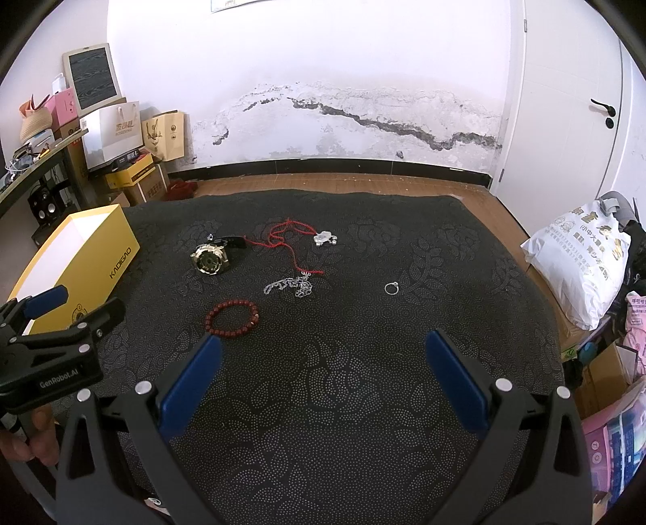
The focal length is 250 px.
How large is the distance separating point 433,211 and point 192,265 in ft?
1.540

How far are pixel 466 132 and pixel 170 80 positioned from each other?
2.086 meters

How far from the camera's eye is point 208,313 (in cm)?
30.1

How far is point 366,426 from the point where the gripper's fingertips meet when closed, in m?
0.148

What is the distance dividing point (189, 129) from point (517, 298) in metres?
1.936

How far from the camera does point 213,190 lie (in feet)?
4.999

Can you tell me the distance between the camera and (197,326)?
285 mm

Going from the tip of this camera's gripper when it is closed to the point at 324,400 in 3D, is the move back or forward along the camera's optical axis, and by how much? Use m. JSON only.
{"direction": "forward", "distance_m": 0.096}

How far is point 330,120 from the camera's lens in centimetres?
138.7

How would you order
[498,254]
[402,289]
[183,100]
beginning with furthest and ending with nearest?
[183,100]
[498,254]
[402,289]

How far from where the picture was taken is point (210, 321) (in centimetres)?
28.9

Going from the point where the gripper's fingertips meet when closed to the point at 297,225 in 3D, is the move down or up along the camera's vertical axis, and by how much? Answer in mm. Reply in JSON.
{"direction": "up", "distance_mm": 106}

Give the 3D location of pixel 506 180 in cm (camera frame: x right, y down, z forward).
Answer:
(129.8, -59.5, 133.2)

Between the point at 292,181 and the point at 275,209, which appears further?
the point at 292,181

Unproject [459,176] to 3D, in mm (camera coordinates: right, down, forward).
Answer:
(1013, -655, 1568)

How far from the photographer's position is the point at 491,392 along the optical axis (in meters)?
0.061

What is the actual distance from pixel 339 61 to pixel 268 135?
677mm

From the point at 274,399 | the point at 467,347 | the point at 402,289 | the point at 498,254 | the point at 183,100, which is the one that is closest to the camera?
the point at 274,399

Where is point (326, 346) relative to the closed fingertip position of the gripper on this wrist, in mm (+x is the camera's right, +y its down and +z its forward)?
(1, 57, 142)

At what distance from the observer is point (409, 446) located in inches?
7.16

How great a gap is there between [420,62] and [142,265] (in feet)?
5.546

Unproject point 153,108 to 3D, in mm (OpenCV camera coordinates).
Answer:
(-1239, -1131, 1199)

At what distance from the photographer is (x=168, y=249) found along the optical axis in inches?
15.64

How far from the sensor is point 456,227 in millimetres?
433

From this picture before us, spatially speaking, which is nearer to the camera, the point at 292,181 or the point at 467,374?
the point at 467,374

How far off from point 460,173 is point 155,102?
2.304m
